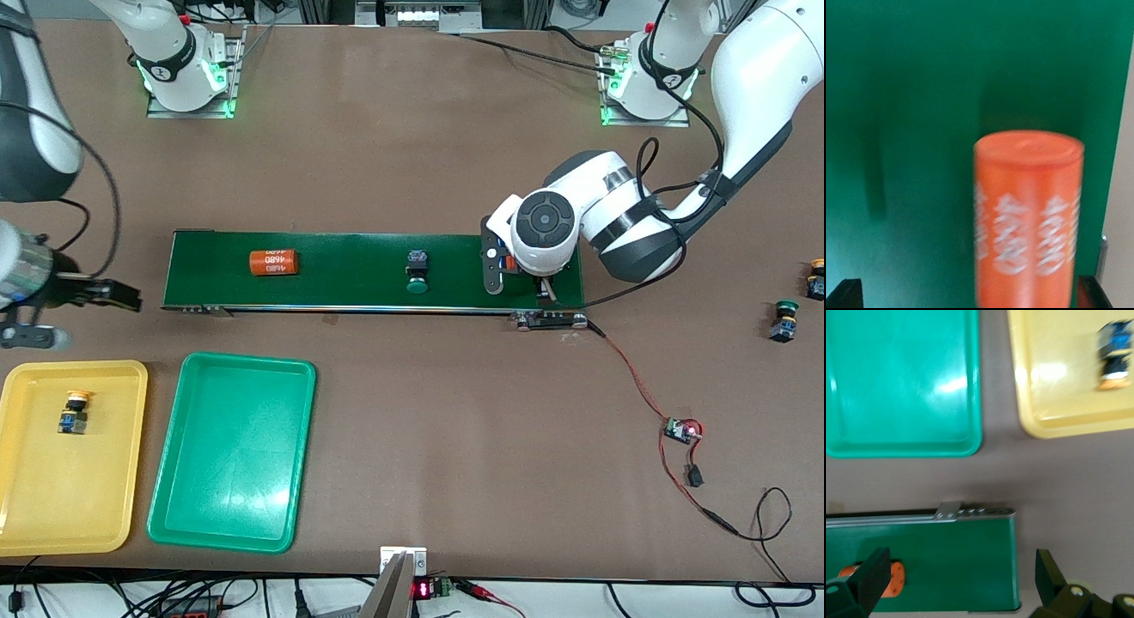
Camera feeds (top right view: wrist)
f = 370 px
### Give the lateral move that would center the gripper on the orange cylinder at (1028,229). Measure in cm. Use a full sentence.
The left/right displacement of the orange cylinder at (1028,229) relative to the tool tip is 2.4 cm right.

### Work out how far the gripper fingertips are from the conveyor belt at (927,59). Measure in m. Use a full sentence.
The conveyor belt at (927,59) lies roughly 0.102 m from the fingertips.

